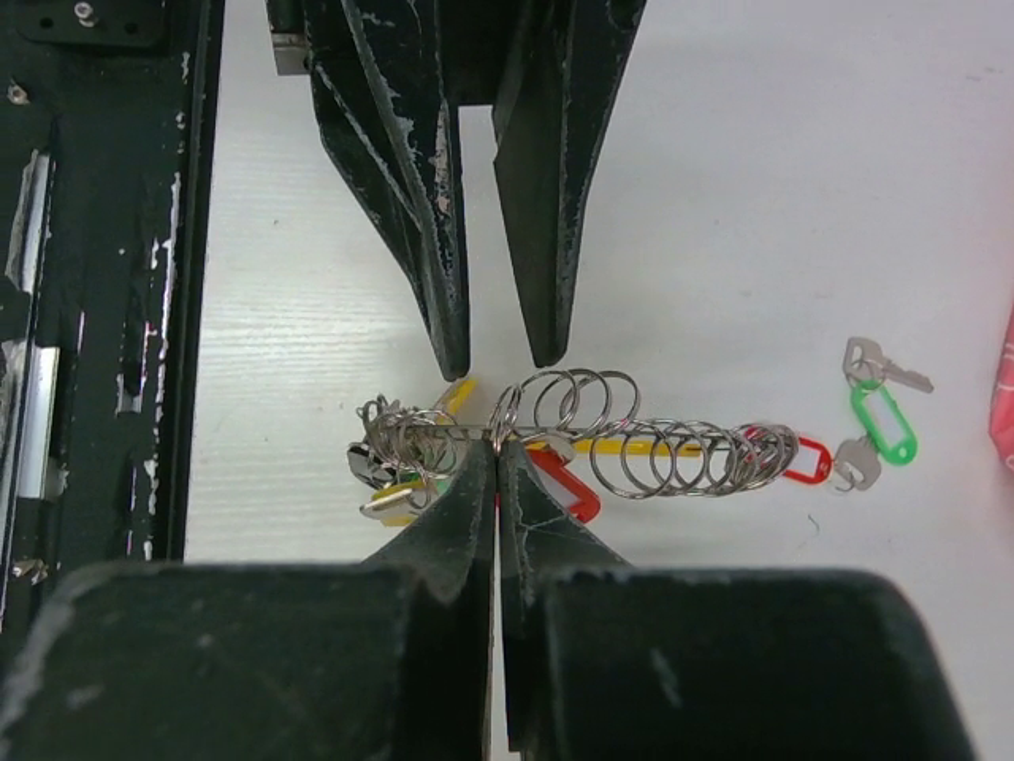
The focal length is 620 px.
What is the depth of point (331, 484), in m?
0.29
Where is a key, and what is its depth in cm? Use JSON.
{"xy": [857, 463], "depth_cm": 31.9}
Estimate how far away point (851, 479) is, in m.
0.32
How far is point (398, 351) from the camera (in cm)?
30.4
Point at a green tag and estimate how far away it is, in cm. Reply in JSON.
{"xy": [875, 405], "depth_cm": 32.4}
